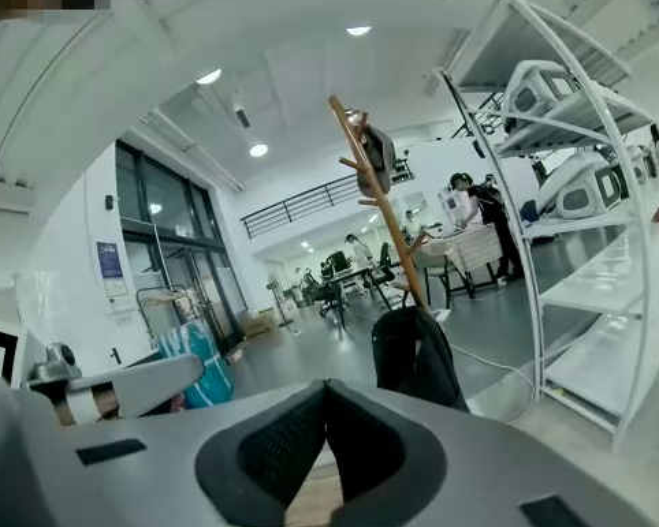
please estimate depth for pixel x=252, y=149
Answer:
~5.21 m
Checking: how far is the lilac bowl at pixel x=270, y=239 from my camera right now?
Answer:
lilac bowl not found
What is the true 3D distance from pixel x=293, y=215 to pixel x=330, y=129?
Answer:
~2.85 m
